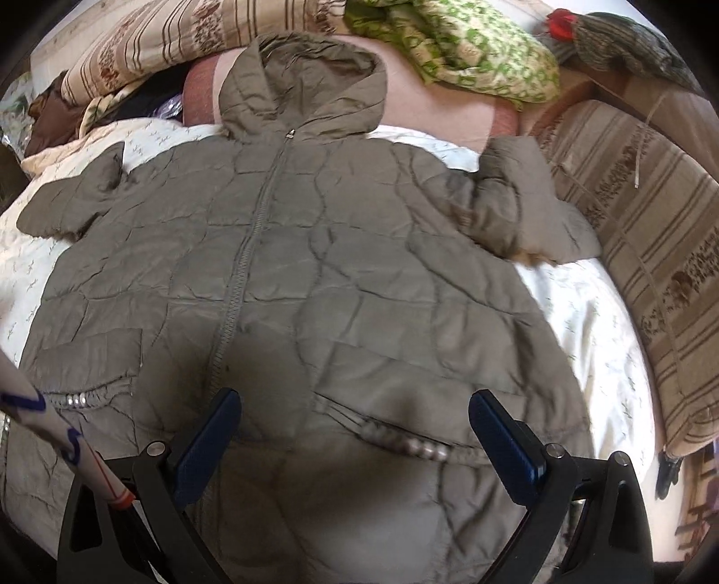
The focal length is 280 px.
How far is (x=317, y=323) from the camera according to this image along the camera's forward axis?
178 millimetres

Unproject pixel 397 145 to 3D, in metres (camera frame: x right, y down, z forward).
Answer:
(0.063, -0.247, 0.361)

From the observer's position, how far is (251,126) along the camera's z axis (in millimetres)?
314

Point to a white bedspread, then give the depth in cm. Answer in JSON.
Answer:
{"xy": [584, 324], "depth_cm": 25.7}

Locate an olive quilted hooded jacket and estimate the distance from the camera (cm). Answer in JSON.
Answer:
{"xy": [314, 269], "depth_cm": 20.9}

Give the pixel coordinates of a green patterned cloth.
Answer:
[472,49]

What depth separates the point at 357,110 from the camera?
0.351 meters

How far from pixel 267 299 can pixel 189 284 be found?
66 mm

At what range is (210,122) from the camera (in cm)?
42.3

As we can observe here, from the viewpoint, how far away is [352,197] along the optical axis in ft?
0.935

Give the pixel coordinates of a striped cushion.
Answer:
[651,251]

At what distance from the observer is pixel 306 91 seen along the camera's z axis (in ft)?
1.247

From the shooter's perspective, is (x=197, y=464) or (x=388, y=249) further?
(x=388, y=249)

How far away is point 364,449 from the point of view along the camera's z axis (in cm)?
13.7

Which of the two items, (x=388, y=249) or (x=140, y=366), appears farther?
(x=388, y=249)

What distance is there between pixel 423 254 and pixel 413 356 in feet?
0.345

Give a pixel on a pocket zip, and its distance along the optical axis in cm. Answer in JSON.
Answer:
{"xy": [404, 442], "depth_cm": 14.1}

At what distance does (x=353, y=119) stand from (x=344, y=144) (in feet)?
0.199

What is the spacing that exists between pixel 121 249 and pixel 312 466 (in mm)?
254

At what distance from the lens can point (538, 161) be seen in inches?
10.30

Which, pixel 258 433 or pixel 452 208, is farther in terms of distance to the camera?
pixel 452 208

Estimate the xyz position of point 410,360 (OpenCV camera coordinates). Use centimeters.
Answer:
(3.5, 3.2, 17.0)
